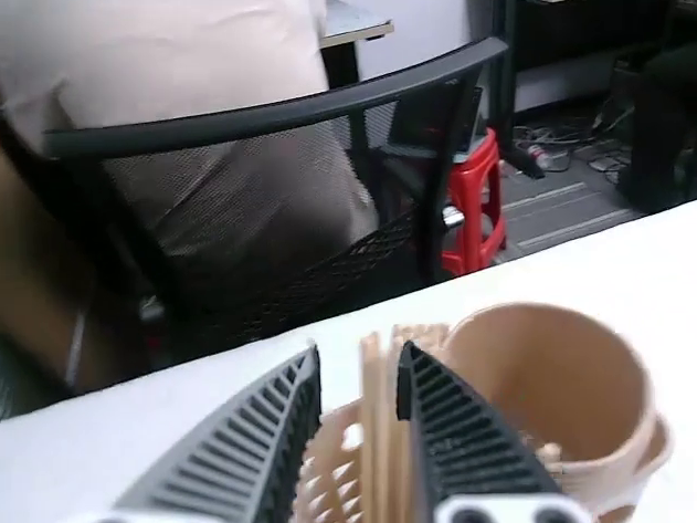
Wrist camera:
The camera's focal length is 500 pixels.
### Given 82 cm, is point (614, 263) nearer the camera than that?
Yes.

### Given 20 cm, is point (652, 246) nearer the camera than that?
No.

### Given 40 cm, is point (224, 55) nearer the camera than that?
No.

### Given 80 cm, is point (81, 472) nearer the camera than that?
Yes.

### Given 30 cm, is point (600, 290) nearer the camera than that?
No.

### Given 20 cm, is point (156, 446) nearer the camera than that?
No.

### What's the depth of point (467, 426) in this frame?
Roughly 9.3 cm.

